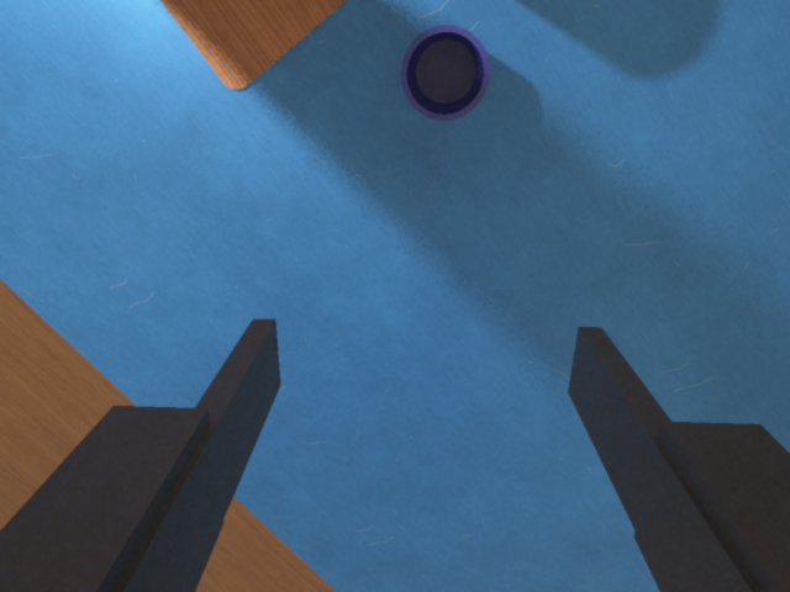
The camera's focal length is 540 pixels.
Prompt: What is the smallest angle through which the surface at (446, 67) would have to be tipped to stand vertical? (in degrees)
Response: 90°

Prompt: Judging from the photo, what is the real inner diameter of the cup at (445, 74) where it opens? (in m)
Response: 0.043 metres

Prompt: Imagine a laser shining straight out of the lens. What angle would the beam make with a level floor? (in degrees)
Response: 66°

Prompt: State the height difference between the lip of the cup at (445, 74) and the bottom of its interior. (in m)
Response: 0.042 metres

